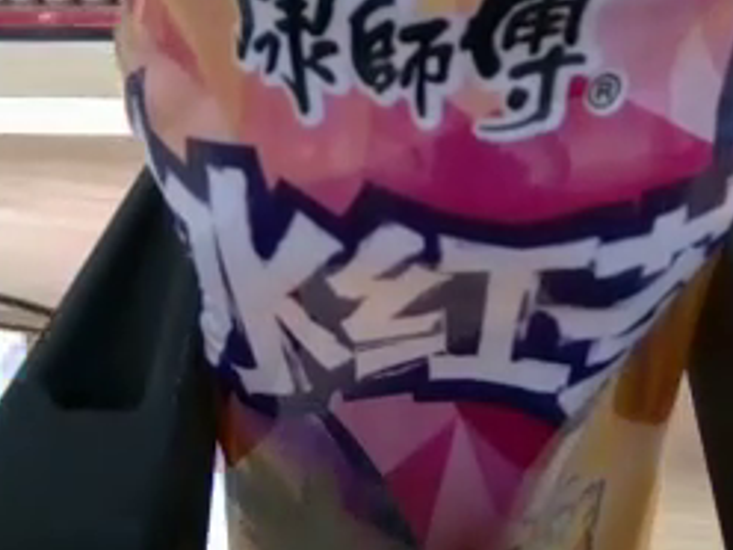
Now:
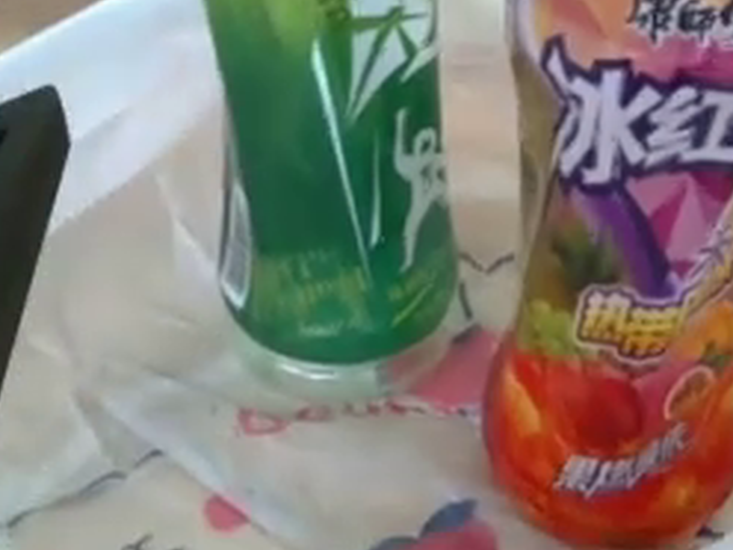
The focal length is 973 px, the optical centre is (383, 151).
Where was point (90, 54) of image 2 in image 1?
out of view
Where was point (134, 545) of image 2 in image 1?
out of view
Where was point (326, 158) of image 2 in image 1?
out of view
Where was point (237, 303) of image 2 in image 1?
out of view
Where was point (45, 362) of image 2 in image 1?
out of view
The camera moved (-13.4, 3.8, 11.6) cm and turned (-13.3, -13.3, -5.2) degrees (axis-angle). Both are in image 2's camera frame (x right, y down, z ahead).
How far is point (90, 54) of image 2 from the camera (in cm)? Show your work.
Match in image 1: out of view, so can't triangulate
Depth by eye: about 29.2 cm
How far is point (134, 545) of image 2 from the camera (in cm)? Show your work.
Match in image 1: out of view, so can't triangulate
Depth by eye: about 23.8 cm
